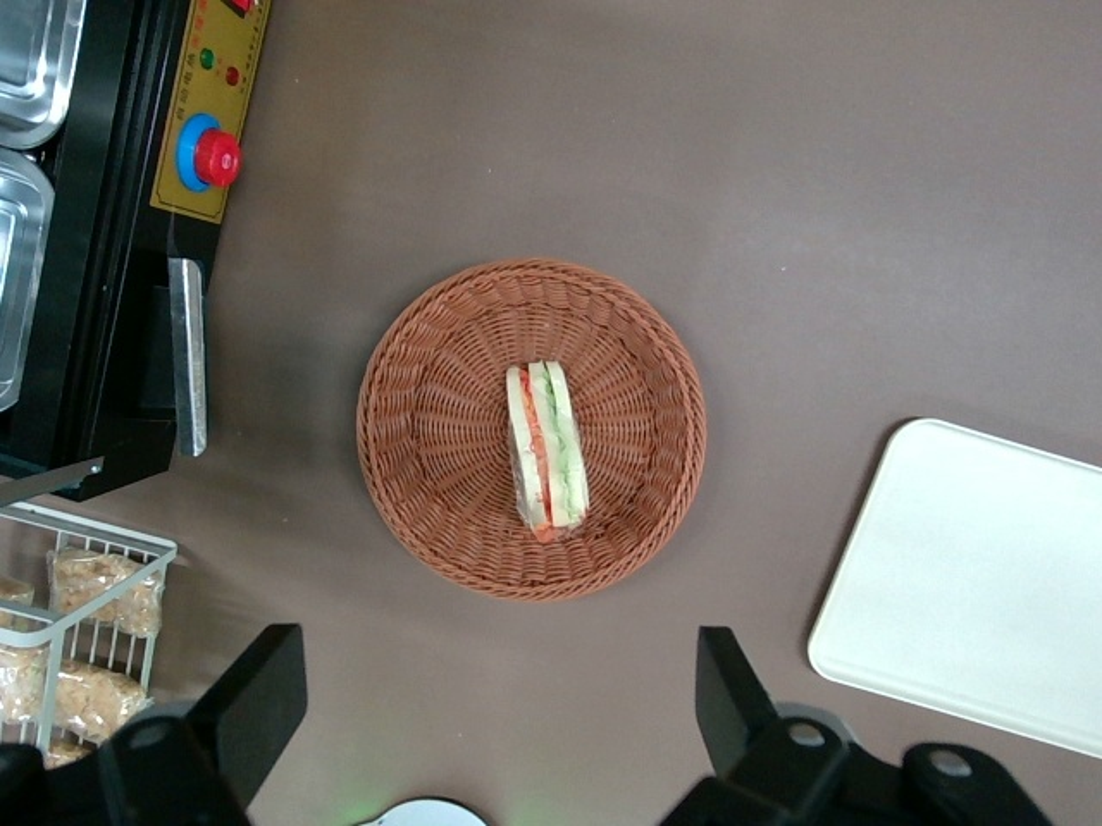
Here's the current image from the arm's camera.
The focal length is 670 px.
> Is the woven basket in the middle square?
No, it's round.
> How wide does the basket located at <422, 412> measure (centimeters)? Roughly is fine. Return JSON.
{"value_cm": 29}
> How far off is the sandwich located at <548, 449> from whoever took this picture (centimeters)? Roughly is fine. Return JSON.
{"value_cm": 52}
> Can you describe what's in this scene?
A wrapped sandwich sits in a woven basket on a grey-brown surface, with a flat white tray to the right. On the left are a black appliance with metal trays on top and a wire basket holding clear-wrapped food. Dark gripper parts are visible along the bottom edge.
> What's the end-to-end length of the sandwich located at <548, 449> (centimeters)? Roughly is fine. Return JSON.
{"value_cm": 15}
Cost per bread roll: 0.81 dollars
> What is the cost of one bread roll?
One bread roll costs 0.81 dollars.
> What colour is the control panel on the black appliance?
Yellow.
> gripper aperture needed for the sandwich located at <548, 449> (centimeters)? Roughly is fine. Return JSON.
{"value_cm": 5}
